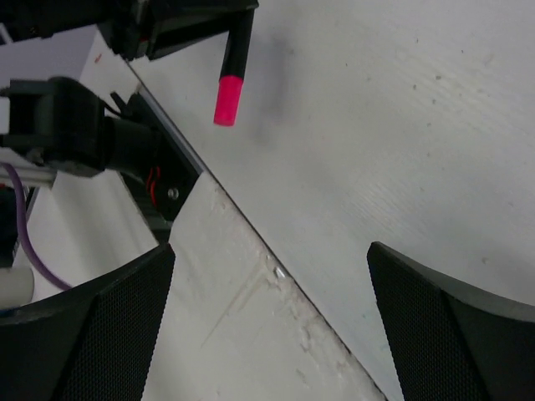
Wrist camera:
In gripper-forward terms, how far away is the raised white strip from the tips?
About 0.7 in.

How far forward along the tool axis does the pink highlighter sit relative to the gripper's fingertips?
5.4 in more.

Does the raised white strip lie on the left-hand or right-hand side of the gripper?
Looks like left.

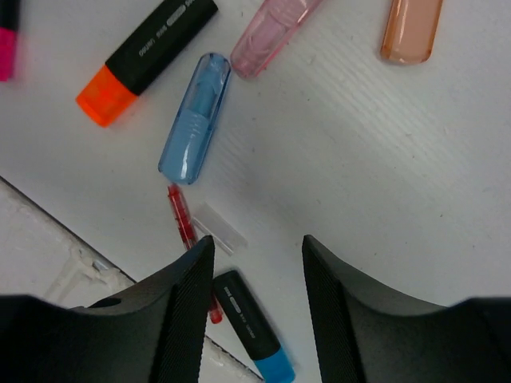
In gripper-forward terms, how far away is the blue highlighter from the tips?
About 3.1 in.

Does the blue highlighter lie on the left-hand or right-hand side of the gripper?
Looks like left.

